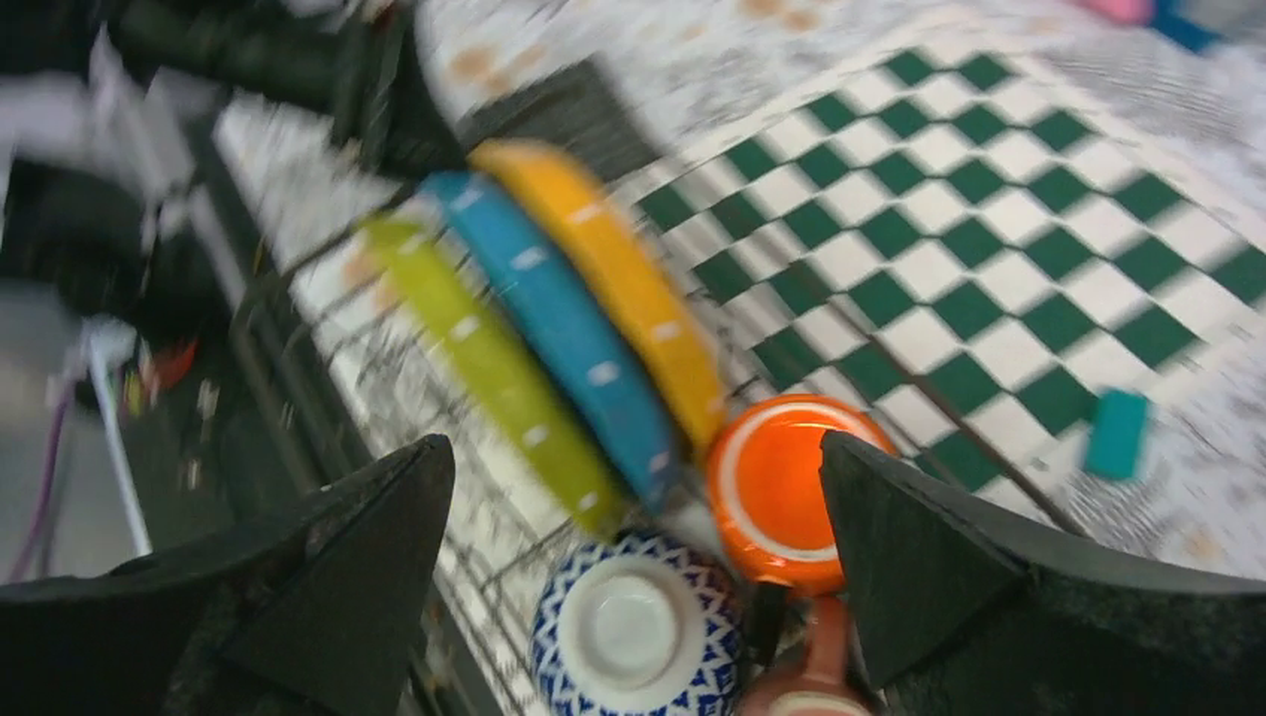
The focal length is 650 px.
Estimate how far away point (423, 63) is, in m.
0.345
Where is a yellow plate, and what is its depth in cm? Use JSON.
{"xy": [490, 358], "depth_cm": 23.6}
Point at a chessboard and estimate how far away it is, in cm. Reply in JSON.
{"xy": [933, 208], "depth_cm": 44.4}
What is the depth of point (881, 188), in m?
0.457
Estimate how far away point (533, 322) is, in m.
0.237
